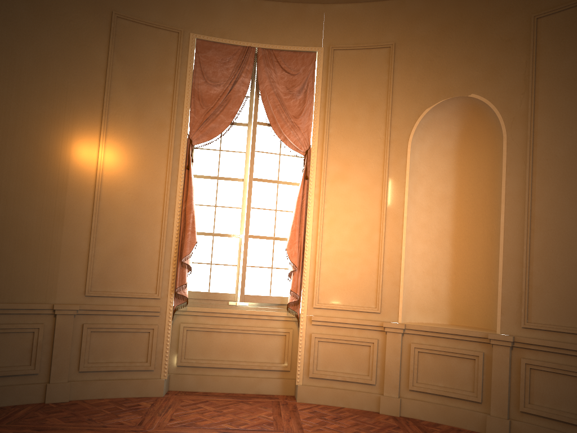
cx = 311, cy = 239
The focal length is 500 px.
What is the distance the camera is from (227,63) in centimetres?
536

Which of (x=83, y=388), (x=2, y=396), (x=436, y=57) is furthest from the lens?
(x=436, y=57)

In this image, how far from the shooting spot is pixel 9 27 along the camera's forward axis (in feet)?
14.5

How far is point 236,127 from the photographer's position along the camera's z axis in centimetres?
554

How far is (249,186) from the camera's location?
17.7 ft

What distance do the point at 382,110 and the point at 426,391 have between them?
2858mm

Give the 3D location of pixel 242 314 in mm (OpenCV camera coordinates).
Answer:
(-751, 812, 5392)

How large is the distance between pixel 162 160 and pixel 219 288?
1.47m

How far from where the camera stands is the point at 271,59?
5.43 metres

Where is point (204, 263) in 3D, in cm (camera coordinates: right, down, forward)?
(-115, 25, 540)

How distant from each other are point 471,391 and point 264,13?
4.42 metres

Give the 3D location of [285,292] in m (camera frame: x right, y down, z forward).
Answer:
(-0.28, 0.57, 5.45)

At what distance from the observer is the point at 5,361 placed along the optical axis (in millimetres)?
4366

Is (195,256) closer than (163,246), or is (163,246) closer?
(163,246)

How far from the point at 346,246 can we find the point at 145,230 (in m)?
2.05

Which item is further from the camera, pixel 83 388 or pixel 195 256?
pixel 195 256

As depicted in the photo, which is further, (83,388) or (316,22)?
(316,22)

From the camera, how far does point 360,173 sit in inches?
206

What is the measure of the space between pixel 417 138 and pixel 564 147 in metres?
1.43

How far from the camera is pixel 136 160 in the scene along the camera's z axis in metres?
5.02

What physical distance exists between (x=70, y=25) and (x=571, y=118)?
15.2ft

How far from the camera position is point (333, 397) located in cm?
506

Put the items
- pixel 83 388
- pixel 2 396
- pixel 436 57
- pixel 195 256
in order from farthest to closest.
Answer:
1. pixel 195 256
2. pixel 436 57
3. pixel 83 388
4. pixel 2 396
